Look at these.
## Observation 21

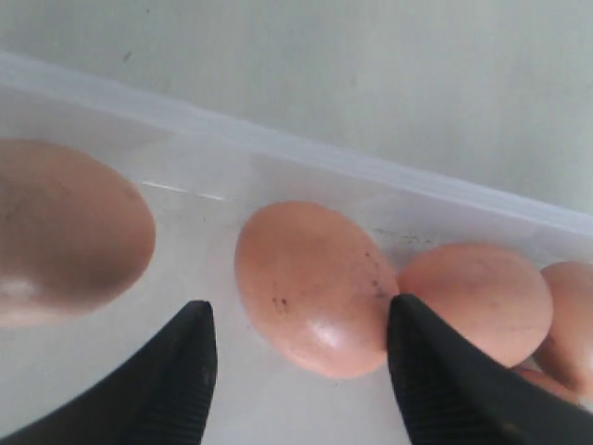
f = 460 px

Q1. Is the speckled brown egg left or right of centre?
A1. Right.

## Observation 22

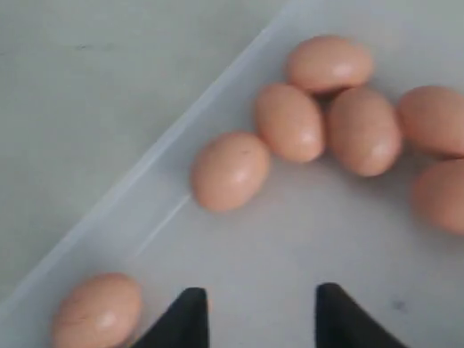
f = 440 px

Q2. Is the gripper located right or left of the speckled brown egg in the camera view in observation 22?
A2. Right.

